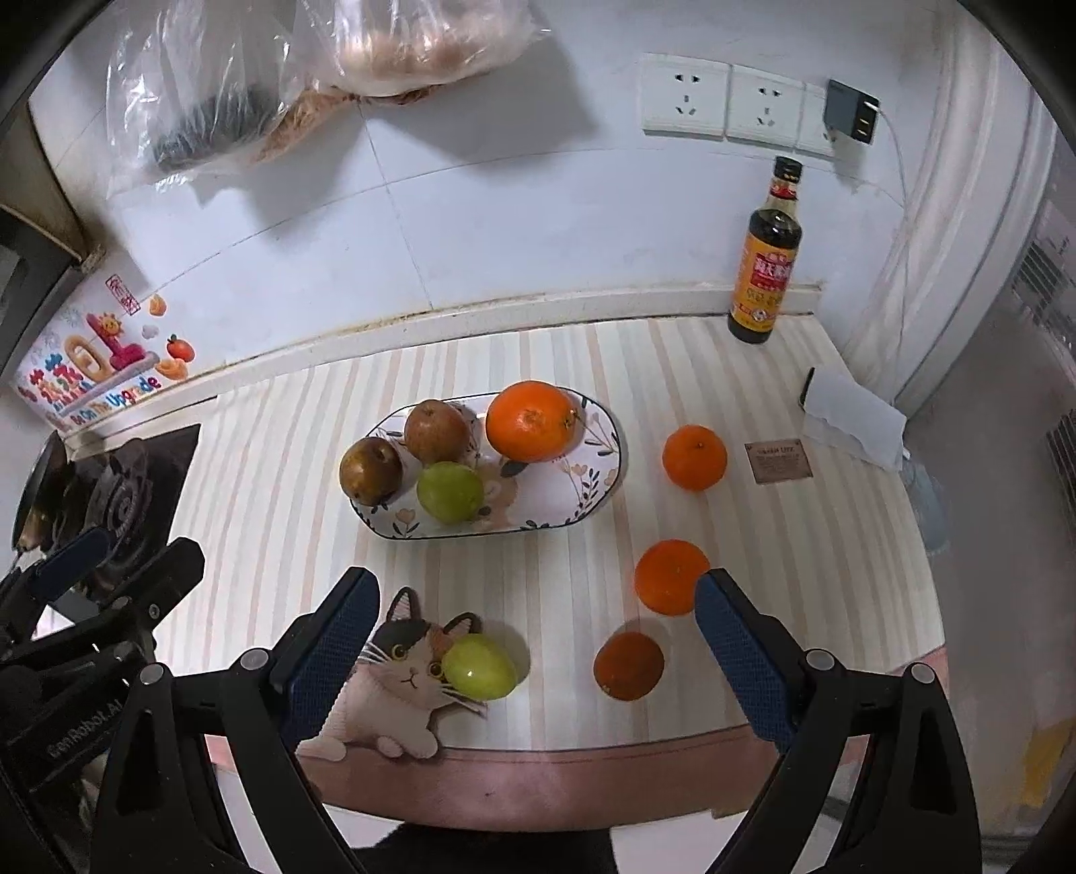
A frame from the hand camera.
If you faced the camera, which of your ears, right or left, would be nearer to the dark sauce bottle @ [767, 263]?
=> left
If the robot collected items in top-down order as shown in the photo, which of the small brown card @ [780, 463] or the dark sauce bottle @ [767, 263] would be collected earlier?
=> the dark sauce bottle
Trimming the picture from its left side, which would disappear sooner: the loose green fruit @ [479, 667] or the dark sauce bottle @ [767, 263]?
=> the loose green fruit
Starting above the loose green fruit @ [479, 667], does the gripper need to move right in the image to reach the white tissue?
=> yes
Which way should a virtual pan shift the view, right or left, so that the white tissue drifts toward the centre?
=> right
